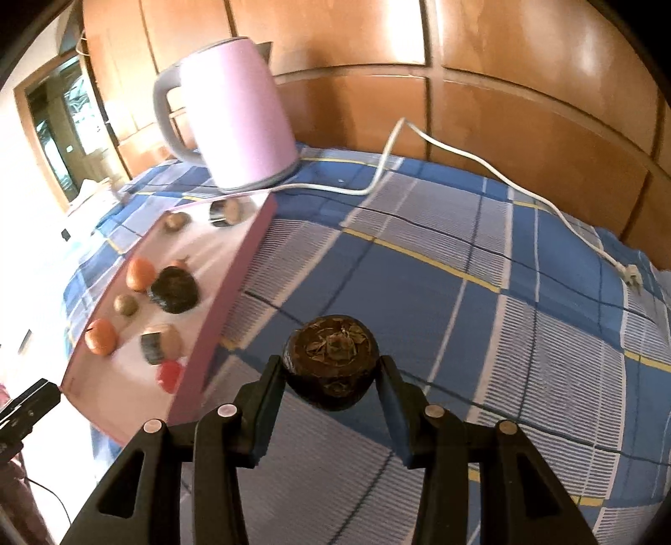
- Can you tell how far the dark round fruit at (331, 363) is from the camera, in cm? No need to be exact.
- 10 centimeters
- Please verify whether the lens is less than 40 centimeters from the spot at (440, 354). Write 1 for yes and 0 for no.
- 1
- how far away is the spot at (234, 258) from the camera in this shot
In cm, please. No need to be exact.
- 21 centimeters
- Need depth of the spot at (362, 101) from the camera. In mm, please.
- 338 millimeters
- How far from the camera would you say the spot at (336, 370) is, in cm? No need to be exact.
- 10 centimeters
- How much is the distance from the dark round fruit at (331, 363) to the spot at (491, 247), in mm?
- 224 millimeters
